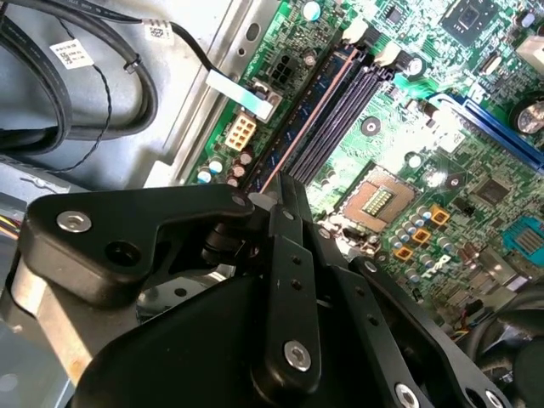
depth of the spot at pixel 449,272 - 270 mm.
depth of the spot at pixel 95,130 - 193 mm.
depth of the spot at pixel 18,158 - 198 mm.
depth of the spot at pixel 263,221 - 116 mm.
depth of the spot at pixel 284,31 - 172 mm.
